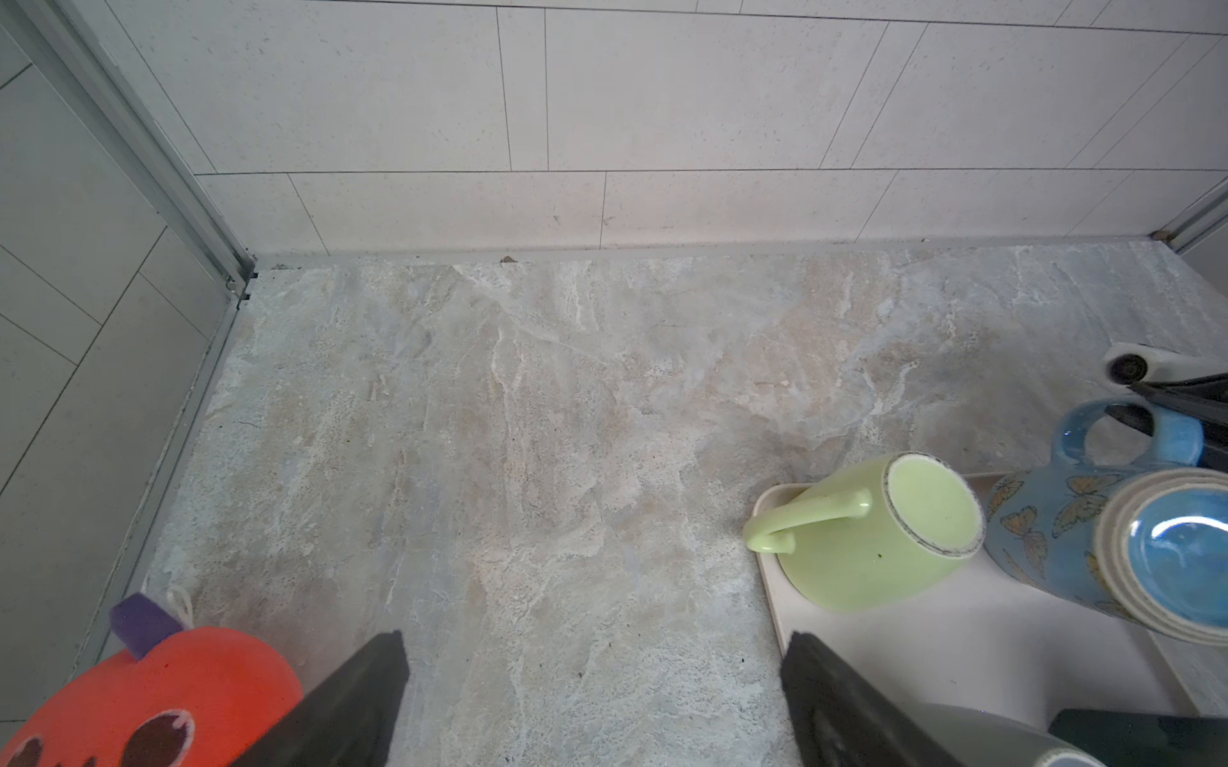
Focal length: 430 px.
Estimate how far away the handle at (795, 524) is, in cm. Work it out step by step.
True span ≈ 8.5 cm
Endpoints: (746, 544), (871, 496)
Span in pixels = √((871 - 746)² + (544 - 496)²) = 134 px
Distance = focal length × true span / span in pixels = 430 × 8.5 / 134 = 27.3 cm
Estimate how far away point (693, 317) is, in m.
0.44
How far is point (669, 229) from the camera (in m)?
0.51
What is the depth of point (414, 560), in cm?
30.8
